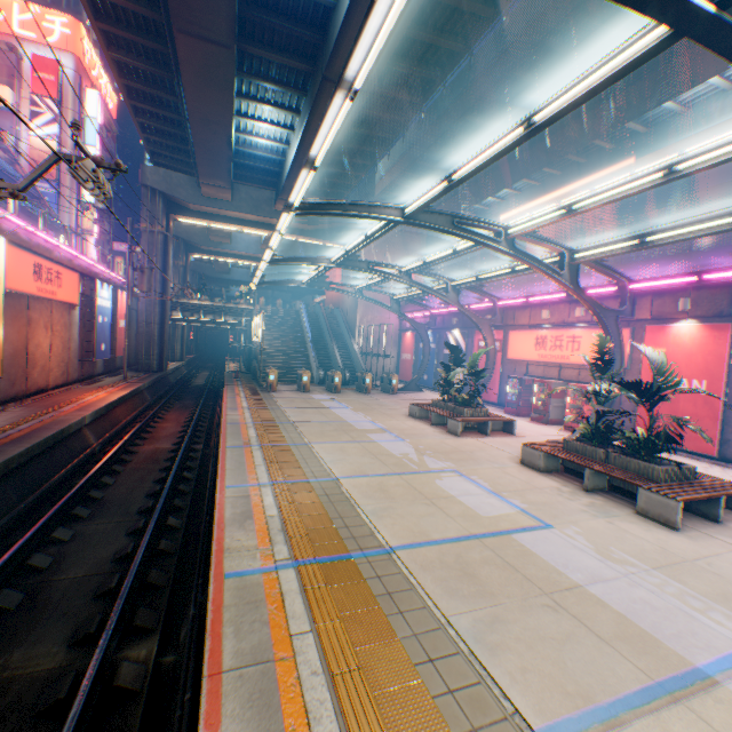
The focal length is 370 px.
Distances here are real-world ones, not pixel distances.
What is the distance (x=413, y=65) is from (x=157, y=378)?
78.5 ft

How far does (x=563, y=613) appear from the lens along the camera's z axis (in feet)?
14.4

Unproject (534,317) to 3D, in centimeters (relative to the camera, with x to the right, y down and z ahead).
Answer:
(886, -255, 1922)

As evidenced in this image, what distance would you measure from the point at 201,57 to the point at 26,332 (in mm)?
12697

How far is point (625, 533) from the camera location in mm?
6590

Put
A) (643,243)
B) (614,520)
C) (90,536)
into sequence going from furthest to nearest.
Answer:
(643,243), (90,536), (614,520)

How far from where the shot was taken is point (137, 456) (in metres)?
12.6

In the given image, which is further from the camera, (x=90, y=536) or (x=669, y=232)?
(x=669, y=232)

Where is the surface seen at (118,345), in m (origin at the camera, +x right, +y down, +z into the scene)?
(-16.08, -1.30, 23.77)

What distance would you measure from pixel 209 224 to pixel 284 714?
33.8 m

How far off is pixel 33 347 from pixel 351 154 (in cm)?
2025

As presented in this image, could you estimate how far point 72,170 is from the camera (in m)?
6.39

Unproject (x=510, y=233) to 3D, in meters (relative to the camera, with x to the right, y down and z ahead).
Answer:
(4.55, -4.16, 11.52)

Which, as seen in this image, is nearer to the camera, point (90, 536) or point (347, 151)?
point (90, 536)

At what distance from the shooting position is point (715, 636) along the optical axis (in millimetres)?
4188

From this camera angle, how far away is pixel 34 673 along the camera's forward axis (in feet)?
14.9

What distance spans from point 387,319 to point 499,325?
1383 cm

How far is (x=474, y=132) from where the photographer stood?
20688 mm

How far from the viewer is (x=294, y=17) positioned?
14.1 m

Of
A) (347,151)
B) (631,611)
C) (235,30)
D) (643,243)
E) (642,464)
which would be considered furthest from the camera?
(347,151)

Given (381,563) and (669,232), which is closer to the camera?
(381,563)

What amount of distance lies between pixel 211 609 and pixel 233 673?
94 centimetres

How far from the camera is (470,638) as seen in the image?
391 cm
